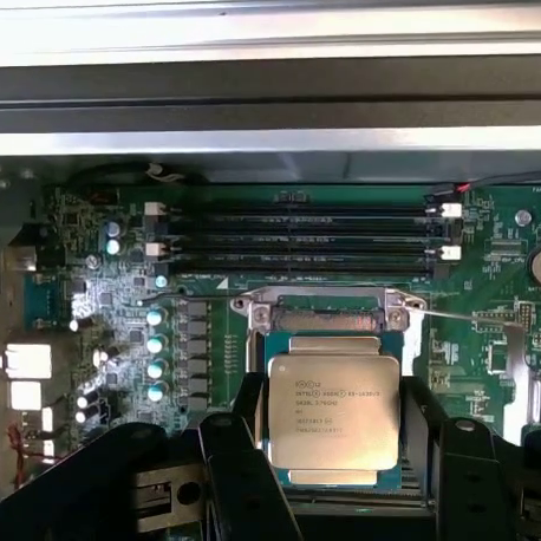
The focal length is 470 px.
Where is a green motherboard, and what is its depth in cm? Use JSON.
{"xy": [144, 264], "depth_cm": 25.3}
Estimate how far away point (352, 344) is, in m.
0.141
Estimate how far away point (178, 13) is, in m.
0.261
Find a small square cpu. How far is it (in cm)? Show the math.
Position in the image: (333, 388)
Edges: (334, 337), (334, 483)
Size in pixels = 483 - 337 = 146 px
True size ≈ 4.2 cm
Distance from the camera = focal length · true size / size in pixels = 470 · 4.2 / 146 = 13.5 cm
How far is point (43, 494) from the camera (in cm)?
7.7
